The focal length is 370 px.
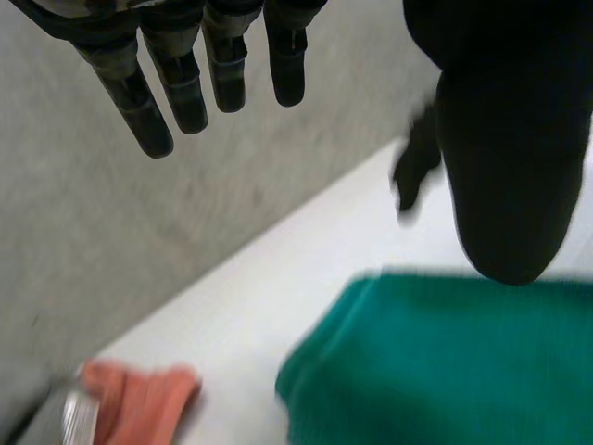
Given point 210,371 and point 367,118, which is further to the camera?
point 367,118

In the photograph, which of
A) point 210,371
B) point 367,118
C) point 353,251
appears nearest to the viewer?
point 210,371

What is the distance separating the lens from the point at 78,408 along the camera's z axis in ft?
0.893

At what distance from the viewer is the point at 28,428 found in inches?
9.83

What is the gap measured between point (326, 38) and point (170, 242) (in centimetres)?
57.0

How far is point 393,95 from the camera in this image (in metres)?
0.947

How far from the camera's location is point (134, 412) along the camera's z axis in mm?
338

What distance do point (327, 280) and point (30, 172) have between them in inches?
18.31

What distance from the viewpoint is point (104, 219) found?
1.938ft

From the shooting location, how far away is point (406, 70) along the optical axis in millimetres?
973

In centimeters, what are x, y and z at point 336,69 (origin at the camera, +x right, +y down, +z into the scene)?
(9.1, -36.4, 84.2)

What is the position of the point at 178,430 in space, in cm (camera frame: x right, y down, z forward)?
(-10.7, 18.5, 32.5)

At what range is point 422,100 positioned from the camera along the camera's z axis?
1.010 m

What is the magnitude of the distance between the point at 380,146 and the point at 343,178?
0.166 metres

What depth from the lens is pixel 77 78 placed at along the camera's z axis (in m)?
0.563

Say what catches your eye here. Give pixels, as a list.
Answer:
- orange cloth (140, 399)
- green towel (445, 370)

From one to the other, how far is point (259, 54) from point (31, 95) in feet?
1.334

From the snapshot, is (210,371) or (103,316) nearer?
(210,371)
